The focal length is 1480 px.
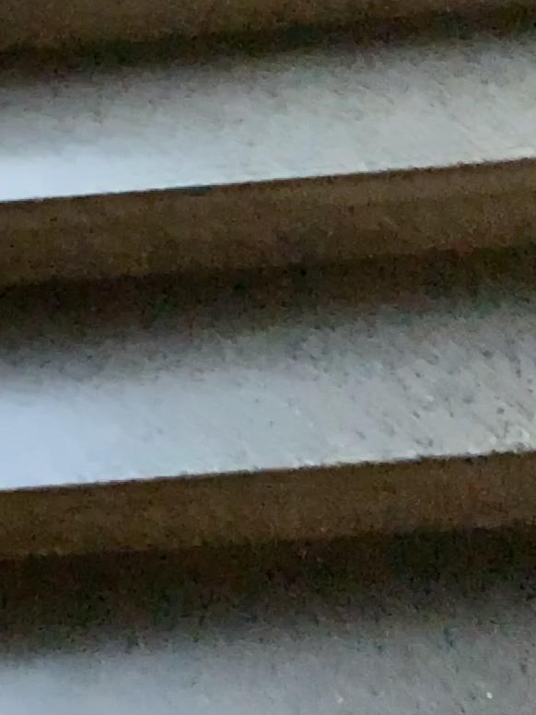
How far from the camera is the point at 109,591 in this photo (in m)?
1.66

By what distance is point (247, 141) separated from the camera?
172 cm

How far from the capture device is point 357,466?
1.59m

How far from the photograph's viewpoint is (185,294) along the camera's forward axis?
70.7 inches

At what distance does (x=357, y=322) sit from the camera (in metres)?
1.72

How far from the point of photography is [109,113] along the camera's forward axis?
1.80 meters

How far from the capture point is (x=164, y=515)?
164 centimetres
